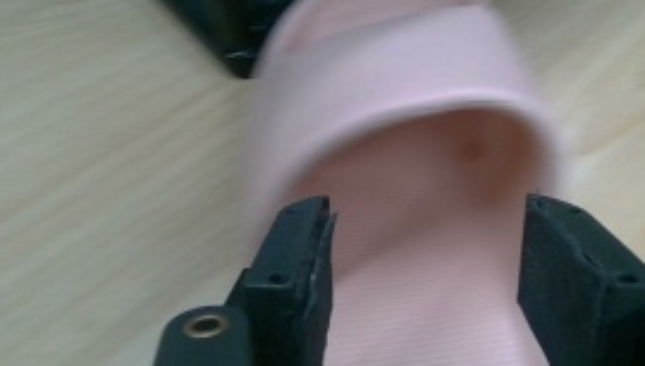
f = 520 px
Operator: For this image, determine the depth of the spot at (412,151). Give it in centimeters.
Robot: It's about 20.6 centimeters away.
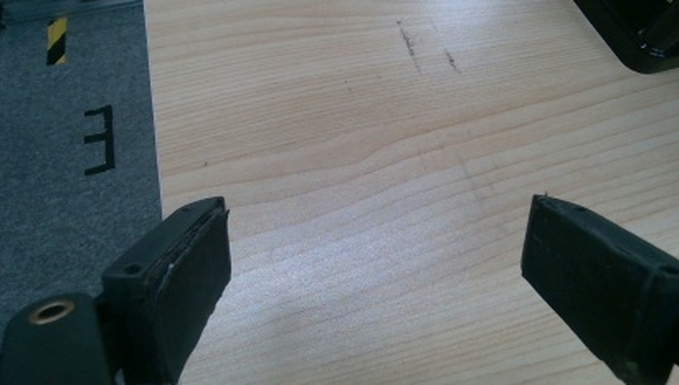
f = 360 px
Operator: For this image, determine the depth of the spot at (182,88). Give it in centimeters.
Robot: It's about 19.9 centimeters away.
